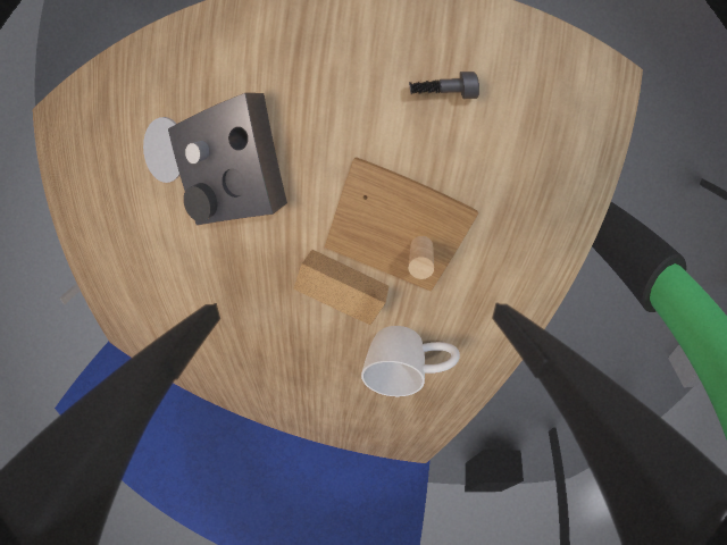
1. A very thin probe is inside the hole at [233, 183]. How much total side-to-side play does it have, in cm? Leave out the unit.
3
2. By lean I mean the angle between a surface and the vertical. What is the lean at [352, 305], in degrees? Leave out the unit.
90
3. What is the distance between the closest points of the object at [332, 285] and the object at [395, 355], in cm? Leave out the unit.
3
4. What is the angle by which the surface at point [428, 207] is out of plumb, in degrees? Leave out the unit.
90
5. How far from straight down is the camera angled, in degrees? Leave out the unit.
35
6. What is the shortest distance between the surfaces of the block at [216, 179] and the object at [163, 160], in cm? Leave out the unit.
1
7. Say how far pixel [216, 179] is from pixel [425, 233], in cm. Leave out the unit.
21
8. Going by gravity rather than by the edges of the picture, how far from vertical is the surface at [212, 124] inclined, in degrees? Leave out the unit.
90
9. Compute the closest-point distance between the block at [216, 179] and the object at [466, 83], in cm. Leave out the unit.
13
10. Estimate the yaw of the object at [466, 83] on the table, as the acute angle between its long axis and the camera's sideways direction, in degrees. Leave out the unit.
9
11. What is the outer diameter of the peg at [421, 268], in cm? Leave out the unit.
2
